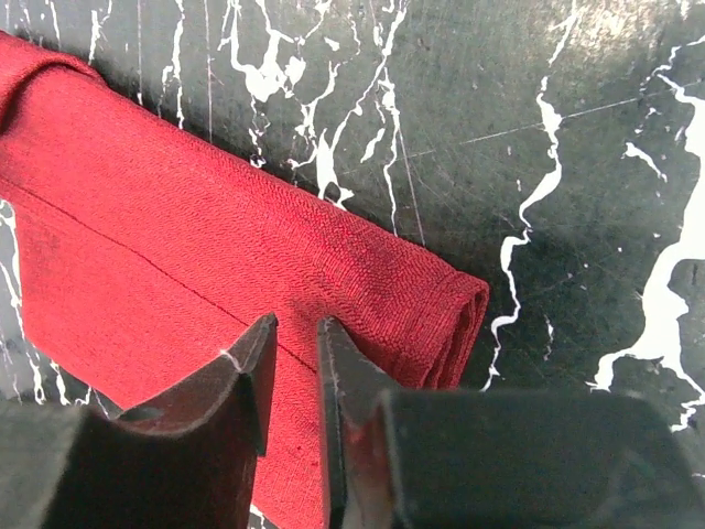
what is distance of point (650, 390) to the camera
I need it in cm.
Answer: Approximately 12.9 cm.
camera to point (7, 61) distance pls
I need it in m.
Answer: It's 0.195 m away.
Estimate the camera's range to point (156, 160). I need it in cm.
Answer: It's about 17.3 cm away.
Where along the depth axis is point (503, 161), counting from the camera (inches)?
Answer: Looks like 5.1 in.
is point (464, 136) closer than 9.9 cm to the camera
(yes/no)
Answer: No.
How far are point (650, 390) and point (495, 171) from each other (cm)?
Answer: About 7.0 cm apart.
